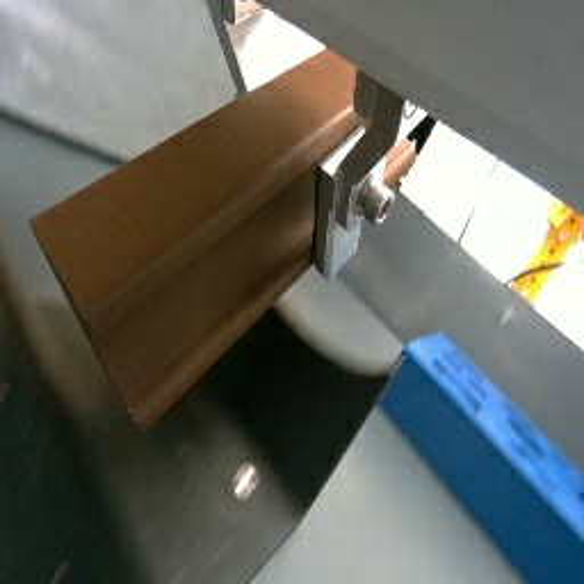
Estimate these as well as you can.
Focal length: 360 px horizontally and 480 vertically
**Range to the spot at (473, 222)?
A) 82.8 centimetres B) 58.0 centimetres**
B)

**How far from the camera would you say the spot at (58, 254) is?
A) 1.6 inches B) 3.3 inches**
B)

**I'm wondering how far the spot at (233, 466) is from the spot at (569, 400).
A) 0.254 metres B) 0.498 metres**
B)

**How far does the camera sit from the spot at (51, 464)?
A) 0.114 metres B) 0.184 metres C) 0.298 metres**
A)

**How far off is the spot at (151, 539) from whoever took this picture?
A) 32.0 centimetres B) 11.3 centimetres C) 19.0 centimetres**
B)

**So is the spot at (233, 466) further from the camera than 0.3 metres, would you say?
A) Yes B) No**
B)

